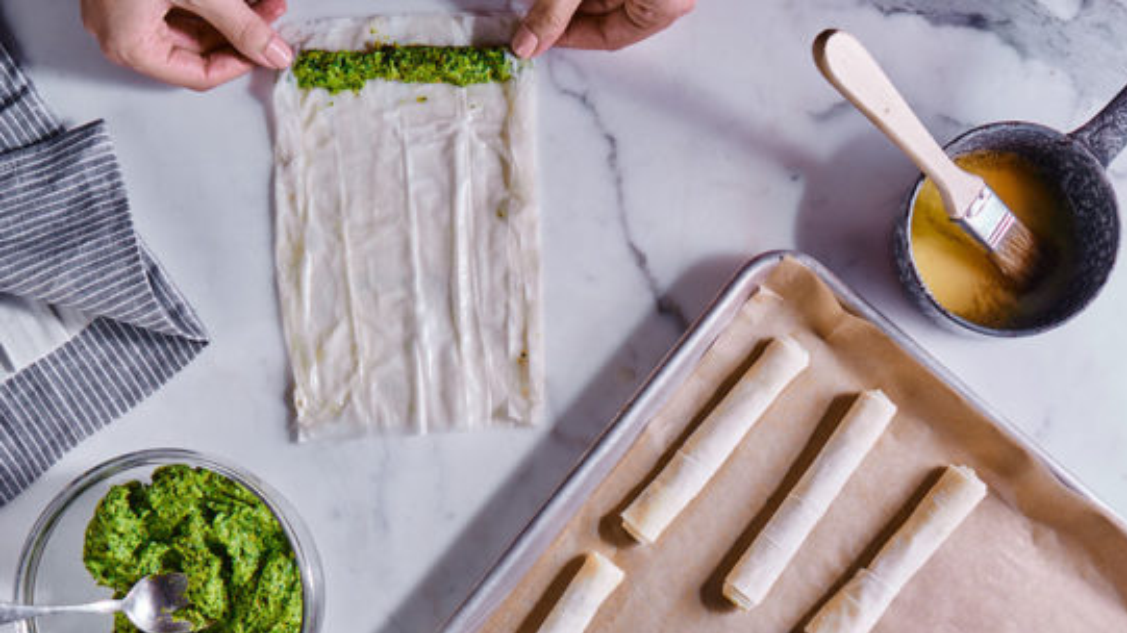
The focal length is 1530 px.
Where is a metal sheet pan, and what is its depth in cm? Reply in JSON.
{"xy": [607, 463], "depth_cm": 82.6}
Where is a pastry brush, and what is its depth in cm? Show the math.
Pixel: (930, 157)
Edges: (819, 34), (1036, 275)
Span in the image = √((1036 − 819)² + (275 − 34)²) = 324 px
Actual span ≈ 16.5 cm
Distance = focal length × actual span / span in the image = 1530 × 16.5 / 324 = 77.9 cm
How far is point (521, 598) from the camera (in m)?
0.823
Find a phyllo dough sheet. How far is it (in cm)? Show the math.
Pixel: (407, 240)
Edges: (398, 19), (419, 432)
Span in the image = √((419 − 398)² + (432 − 19)²) = 414 px
Actual span ≈ 22.9 cm
Distance = focal length × actual span / span in the image = 1530 × 22.9 / 414 = 84.6 cm
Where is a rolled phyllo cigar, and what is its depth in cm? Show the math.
Pixel: (809, 500)
Edges: (734, 602), (884, 394)
Span in the image = √((884 − 734)² + (602 − 394)²) = 256 px
Actual span ≈ 13.7 cm
Distance = focal length × actual span / span in the image = 1530 × 13.7 / 256 = 81.9 cm
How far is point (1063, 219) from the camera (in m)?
0.829
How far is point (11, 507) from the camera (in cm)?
83.5
